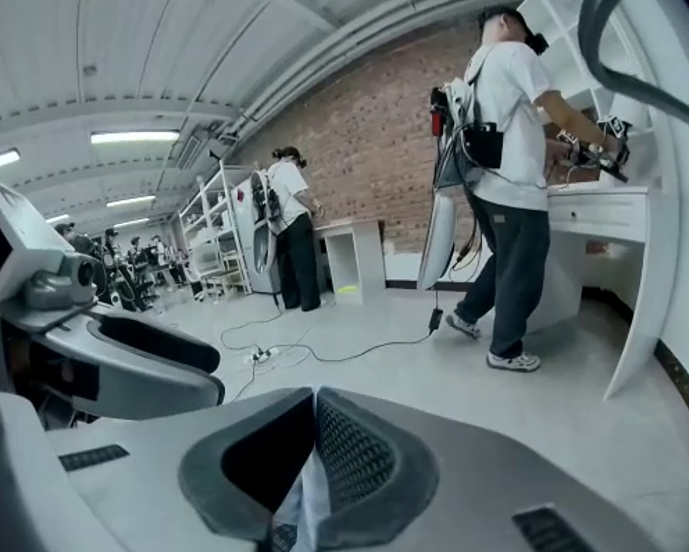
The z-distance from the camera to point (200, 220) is 3.29 m.
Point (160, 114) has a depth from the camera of 1.68 m.
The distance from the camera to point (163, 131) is 1.86 m.
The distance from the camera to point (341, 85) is 1.88 m.
